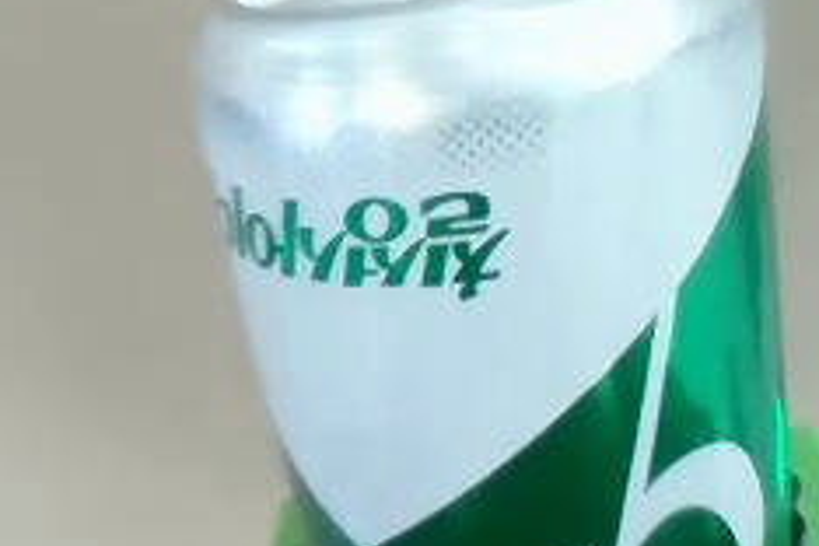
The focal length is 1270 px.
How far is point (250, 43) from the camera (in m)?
0.097
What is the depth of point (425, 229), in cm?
9.5
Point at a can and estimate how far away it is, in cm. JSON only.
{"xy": [484, 148], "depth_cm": 9.3}
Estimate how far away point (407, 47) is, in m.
0.092
